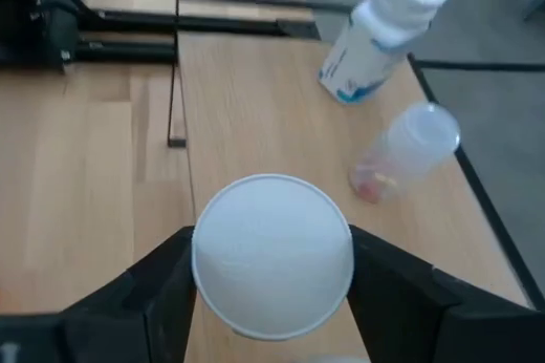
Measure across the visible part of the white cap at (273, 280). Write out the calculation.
True span ≈ 4.4 cm
Opposite edges: (273, 174), (273, 339)
Apparent span = 339 − 174 = 165 px
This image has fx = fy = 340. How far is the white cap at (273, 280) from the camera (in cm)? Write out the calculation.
Distance from the camera = focal length × true span ÷ apparent span = 340 × 4.4 ÷ 165 = 9.1 cm
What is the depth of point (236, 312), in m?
0.088
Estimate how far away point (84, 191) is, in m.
0.346
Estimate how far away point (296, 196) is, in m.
0.096
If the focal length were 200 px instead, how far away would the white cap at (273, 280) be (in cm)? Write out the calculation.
Distance from the camera = focal length × true span ÷ apparent span = 200 × 4.4 ÷ 165 = 5.3 cm
